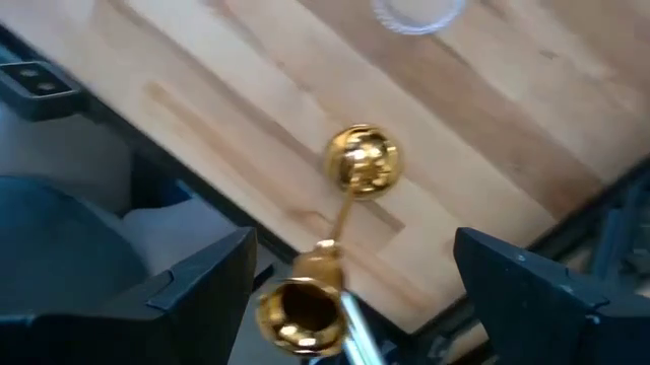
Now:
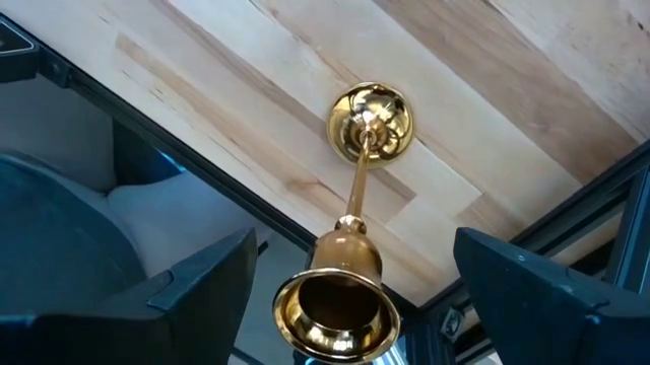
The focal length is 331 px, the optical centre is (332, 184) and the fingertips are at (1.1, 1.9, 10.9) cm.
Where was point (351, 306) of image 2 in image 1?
[320, 311]
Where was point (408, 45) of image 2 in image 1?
[397, 94]
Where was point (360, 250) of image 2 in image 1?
[330, 268]
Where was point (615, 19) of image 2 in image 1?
[576, 80]
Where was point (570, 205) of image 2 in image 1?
[545, 239]
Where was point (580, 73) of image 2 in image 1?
[548, 122]
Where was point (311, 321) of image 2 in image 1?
[287, 321]
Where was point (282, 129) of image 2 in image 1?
[284, 163]
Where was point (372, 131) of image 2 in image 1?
[362, 167]
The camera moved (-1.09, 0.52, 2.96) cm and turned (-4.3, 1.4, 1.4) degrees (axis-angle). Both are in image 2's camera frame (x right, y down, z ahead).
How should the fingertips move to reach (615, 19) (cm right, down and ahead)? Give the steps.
Same point in image 1: (576, 80)
Lens distortion: small
Without the rotation = (576, 80) rotated by (4.3, -1.4, -1.4) degrees = (567, 48)
Parallax in x = 567 − 615 = -48 px
Pixels from centre = 567 − 332 = 235 px
Depth = (focal length × move right − pixels from centre × move ahead) ÷ parallax = (331 × (-1.09) − 235 × 2.96) ÷ (-48) = (-360.79 − 695.6) ÷ (-48) = -1056.39 ÷ (-48) = 22.0 cm
Right of the camera ≈ 19.0 cm
Down from the camera ≈ -11.0 cm
From the fingertips = (right, down, depth) − fingertips = (19.0, -11.0, 22.0) − (1.1, 1.9, 10.9) = (17.9, -12.9, 11.1) cm
Between the fingers? no
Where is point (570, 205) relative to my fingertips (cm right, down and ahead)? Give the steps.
Same point in image 1: (545, 239)
Lens distortion: small
Without the rotation = (545, 239) rotated by (4.3, -1.4, -1.4) degrees = (533, 208)
Parallax in x = 533 − 570 = -37 px
Pixels from centre = 533 − 332 = 201 px
Depth = (focal length × move right − pixels from centre × move ahead) ÷ parallax = (331 × (-1.09) − 201 × 2.96) ÷ (-37) = (-360.79 − 594.96) ÷ (-37) = -955.75 ÷ (-37) = 25.8 cm
Right of the camera ≈ 18.7 cm
Down from the camera ≈ 1.7 cm
From the fingertips = (right, down, depth) − fingertips = (18.7, 1.7, 25.8) − (1.1, 1.9, 10.9) = (17.6, -0.2, 14.9) cm
Between the fingers? no
